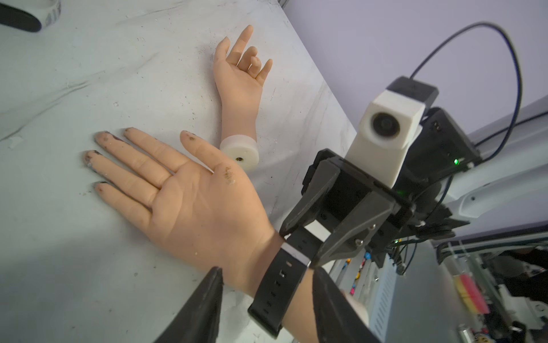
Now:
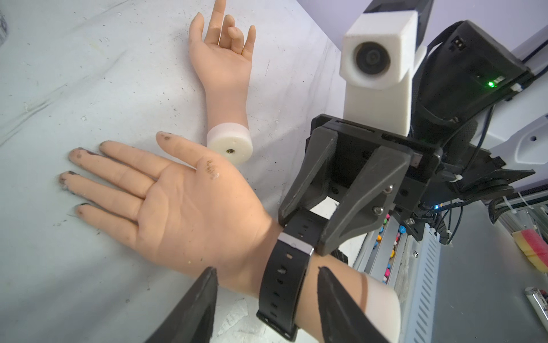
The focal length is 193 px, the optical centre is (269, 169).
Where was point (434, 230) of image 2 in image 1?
[393, 261]
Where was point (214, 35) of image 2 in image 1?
[235, 57]
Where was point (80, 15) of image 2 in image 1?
[122, 13]
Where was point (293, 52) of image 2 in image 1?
[295, 85]
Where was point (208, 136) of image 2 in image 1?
[223, 143]
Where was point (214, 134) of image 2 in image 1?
[229, 142]
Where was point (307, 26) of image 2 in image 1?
[308, 65]
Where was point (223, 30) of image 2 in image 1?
[244, 56]
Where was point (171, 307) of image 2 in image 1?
[172, 287]
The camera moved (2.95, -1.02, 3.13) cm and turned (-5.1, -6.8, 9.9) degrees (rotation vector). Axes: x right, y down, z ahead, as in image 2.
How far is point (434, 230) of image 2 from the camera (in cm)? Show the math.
In image 1: (393, 261)
Lens distortion: small
Corrected for the turn = (393, 261) rotated by (5.1, 6.8, -9.9) degrees = (437, 223)
Disparity in y = 223 - 230 = -7 px, too small to triangulate
Estimated depth ~ 36.9 cm
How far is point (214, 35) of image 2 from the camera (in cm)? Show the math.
In image 1: (235, 57)
Lens distortion: small, but non-square pixels can throw off triangulation
Estimated depth ~ 27.9 cm
